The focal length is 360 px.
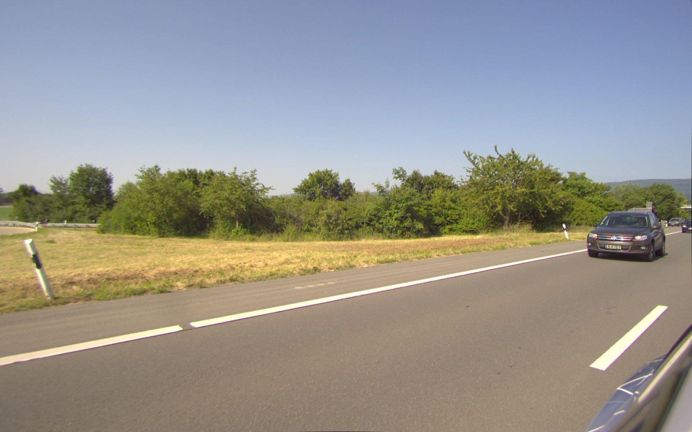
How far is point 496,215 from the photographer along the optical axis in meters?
39.5

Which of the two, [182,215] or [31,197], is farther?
[31,197]

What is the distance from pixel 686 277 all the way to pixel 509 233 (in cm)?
1926

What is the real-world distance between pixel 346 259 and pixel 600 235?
9137mm

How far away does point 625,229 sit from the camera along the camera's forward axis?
39.9ft

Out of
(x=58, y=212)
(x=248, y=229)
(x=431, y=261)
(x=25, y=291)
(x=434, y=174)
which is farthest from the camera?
(x=58, y=212)

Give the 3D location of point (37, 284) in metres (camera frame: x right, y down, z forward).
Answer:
(-6.81, 1.58, 8.02)

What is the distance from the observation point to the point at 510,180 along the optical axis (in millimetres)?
34897

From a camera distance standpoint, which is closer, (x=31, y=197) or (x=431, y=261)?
(x=431, y=261)

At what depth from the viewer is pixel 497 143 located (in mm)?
35052

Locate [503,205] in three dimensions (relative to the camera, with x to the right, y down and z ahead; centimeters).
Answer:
(1796, -69, 3956)

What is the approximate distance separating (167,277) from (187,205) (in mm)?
28112

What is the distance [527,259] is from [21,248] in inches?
1035

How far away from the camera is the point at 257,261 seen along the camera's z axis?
1176 cm

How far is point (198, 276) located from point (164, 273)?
128 cm

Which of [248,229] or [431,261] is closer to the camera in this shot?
[431,261]

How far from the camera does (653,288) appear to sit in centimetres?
730

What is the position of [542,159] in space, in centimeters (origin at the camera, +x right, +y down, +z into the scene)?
(1935, -485, 3435)

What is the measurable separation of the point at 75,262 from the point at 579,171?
54.3 m

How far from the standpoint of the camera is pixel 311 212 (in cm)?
3479

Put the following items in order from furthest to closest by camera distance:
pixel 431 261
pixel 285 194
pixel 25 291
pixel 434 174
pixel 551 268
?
pixel 434 174 → pixel 285 194 → pixel 431 261 → pixel 551 268 → pixel 25 291

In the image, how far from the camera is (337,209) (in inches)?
1293

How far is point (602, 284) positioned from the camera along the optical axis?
300 inches
